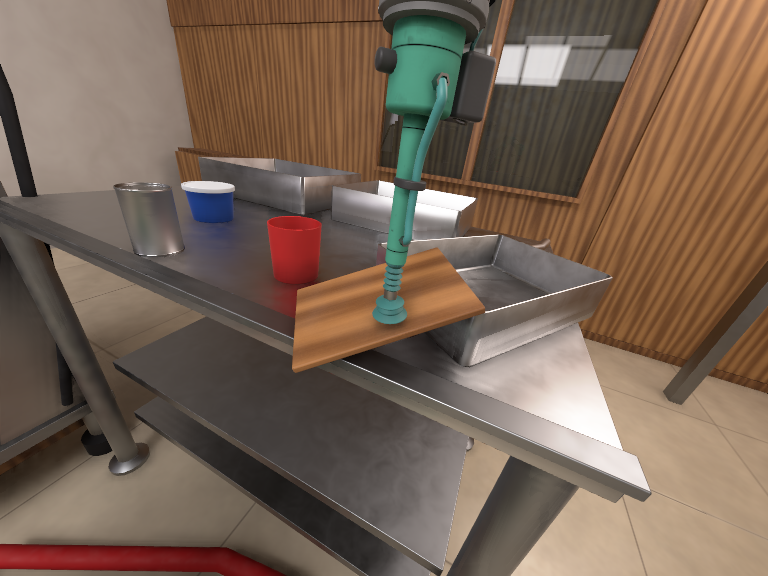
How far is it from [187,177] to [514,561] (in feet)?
11.368

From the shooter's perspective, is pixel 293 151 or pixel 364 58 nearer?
pixel 364 58

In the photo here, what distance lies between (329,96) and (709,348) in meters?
2.930

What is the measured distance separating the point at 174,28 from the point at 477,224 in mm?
3353

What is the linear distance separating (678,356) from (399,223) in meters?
2.647

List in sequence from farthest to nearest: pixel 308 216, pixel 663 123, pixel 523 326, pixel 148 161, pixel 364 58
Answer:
pixel 148 161, pixel 364 58, pixel 663 123, pixel 308 216, pixel 523 326

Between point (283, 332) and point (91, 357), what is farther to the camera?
point (91, 357)

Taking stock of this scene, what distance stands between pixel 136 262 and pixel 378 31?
2357 mm

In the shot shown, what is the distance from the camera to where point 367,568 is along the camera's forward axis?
653 mm

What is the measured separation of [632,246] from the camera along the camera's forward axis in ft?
5.789

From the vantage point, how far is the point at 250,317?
30.3 centimetres

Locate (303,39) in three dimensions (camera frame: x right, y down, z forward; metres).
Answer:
(-0.627, -1.936, 2.157)

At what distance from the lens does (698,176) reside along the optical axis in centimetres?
153.1

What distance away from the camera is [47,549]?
0.709 m

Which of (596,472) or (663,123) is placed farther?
(663,123)

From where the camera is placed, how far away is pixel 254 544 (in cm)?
82.5

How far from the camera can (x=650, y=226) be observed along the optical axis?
1.692 metres

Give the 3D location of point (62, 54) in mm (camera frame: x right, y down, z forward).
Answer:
(-2435, -1768, 2098)

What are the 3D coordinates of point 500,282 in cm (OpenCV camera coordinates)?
(20.7, -1.0, 49.3)

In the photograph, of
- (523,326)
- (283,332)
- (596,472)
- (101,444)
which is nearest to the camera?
(596,472)

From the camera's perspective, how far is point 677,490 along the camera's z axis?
1125mm

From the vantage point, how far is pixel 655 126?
1.528 meters

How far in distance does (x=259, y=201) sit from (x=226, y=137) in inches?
106.22
